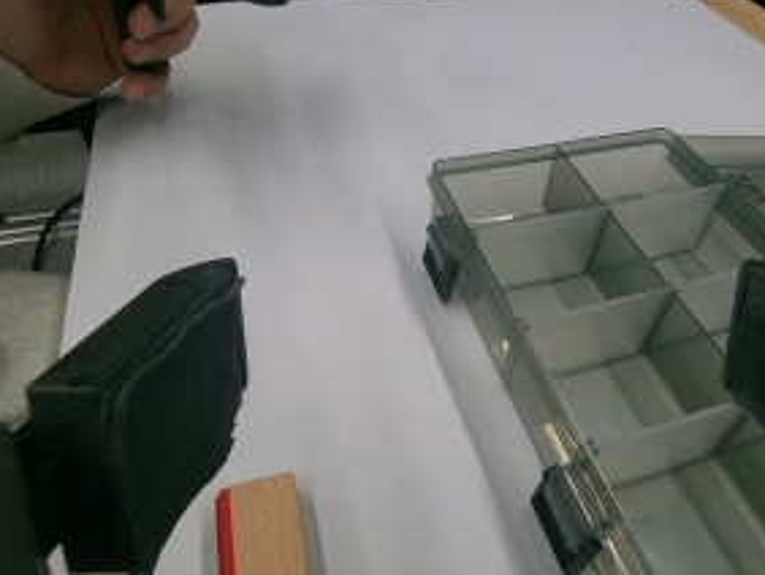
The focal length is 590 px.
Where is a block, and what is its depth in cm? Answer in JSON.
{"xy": [261, 527], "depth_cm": 17.5}
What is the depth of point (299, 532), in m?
0.17
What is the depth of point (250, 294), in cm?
26.0
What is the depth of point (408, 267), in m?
0.28
